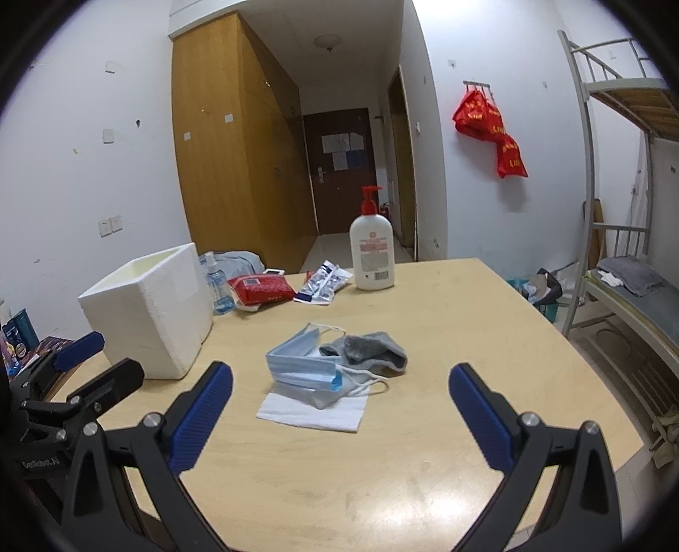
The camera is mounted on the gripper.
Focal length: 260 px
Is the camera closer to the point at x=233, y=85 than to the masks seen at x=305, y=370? no
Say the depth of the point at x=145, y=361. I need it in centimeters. about 30.1cm
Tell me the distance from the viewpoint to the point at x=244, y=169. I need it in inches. about 60.8in
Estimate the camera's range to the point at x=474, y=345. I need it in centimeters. about 32.1cm
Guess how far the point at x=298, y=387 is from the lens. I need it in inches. about 11.0in
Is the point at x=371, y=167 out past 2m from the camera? yes
